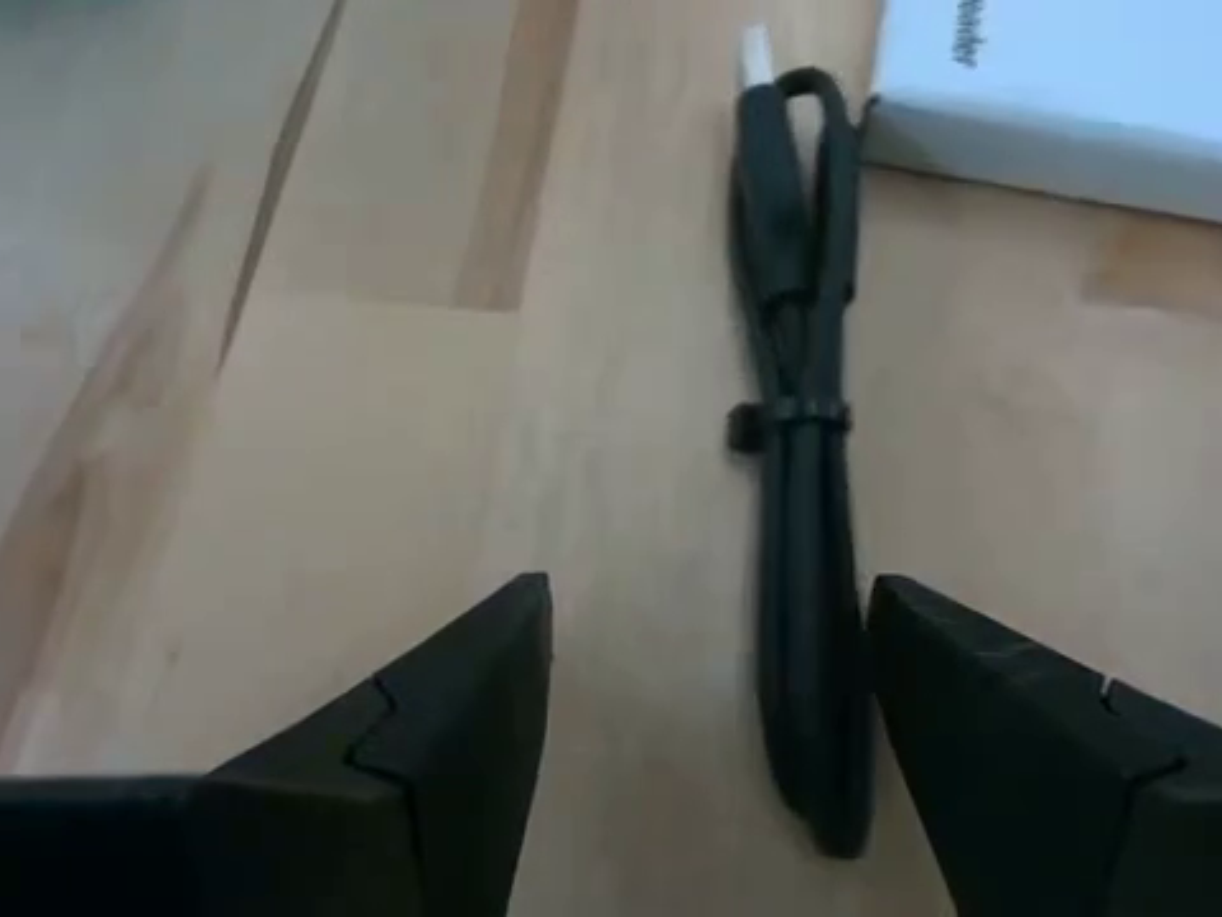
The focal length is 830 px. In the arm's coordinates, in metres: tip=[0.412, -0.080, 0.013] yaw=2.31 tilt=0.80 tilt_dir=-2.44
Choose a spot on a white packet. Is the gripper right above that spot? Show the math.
White packet: at (1195, 103)
Spot straight below the gripper: (712, 615)
Error right in the picture ≈ 0.075 m
Error up in the picture ≈ 0.075 m
Picture right, in the arm's axes = (cos(yaw), sin(yaw)) = (cos(2.31), sin(2.31)) = (-0.674, 0.739)
Picture up, in the arm's axes = (-sin(yaw), cos(yaw)) = (-0.739, -0.674)
Move = error right × picture right + error up × picture up = 0.075 × (-0.674, 0.739) + 0.075 × (-0.739, -0.674) = (-0.106, 0.005) m
New position = tip + move = (0.412, -0.080) + (-0.106, 0.005) = (0.306, -0.075) m
Length of the move = √((-0.106)² + 0.005²) = 0.106 m
Lined up (within 0.02 m)? 0.106 ≥ 0.02, so no
